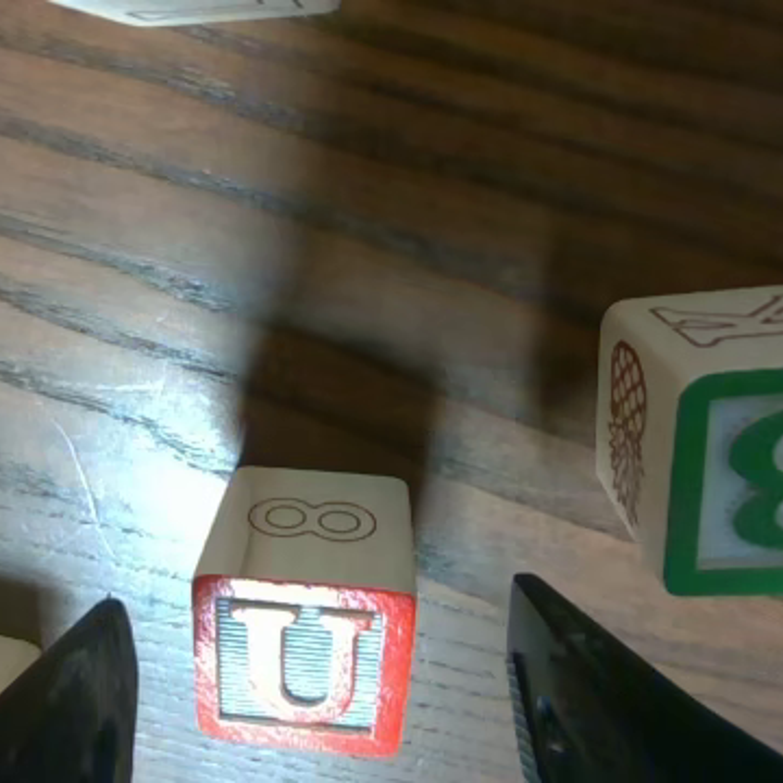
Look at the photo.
the cube at (781, 409) from gripper fingertips: 65 mm
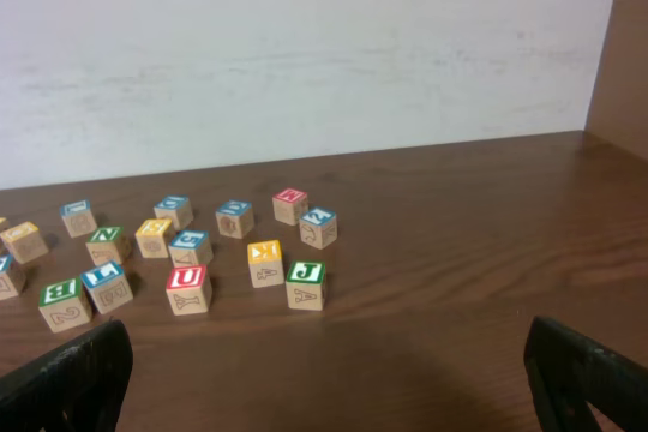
the yellow-faced cube at (155, 233) from gripper fingertips: 348 mm
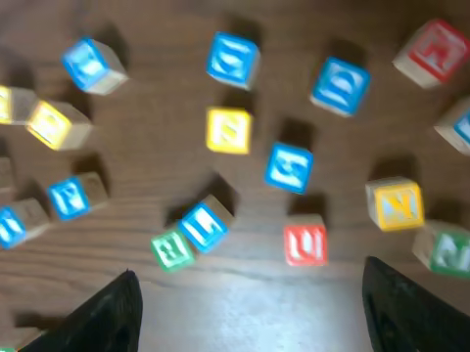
the green-edged cube at (171, 249) from gripper fingertips: 173 mm
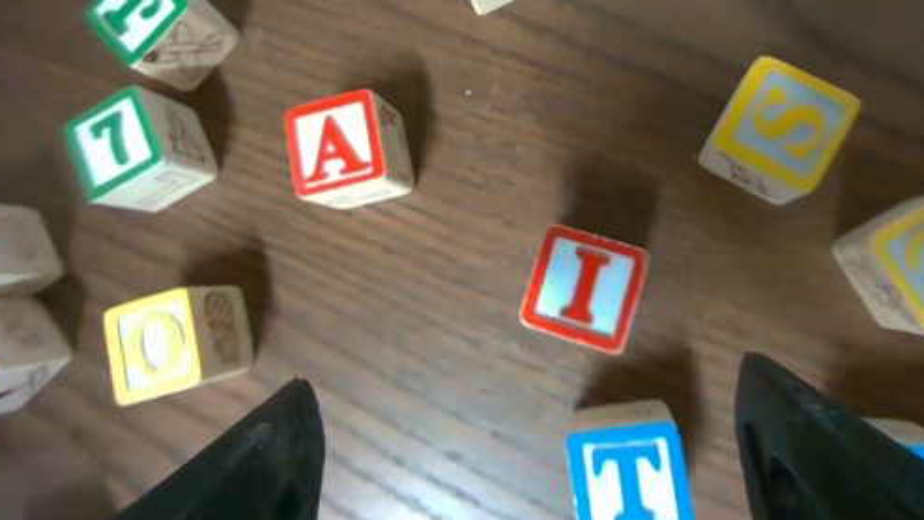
the red-framed block at (588, 274) from gripper fingertips: 78 mm
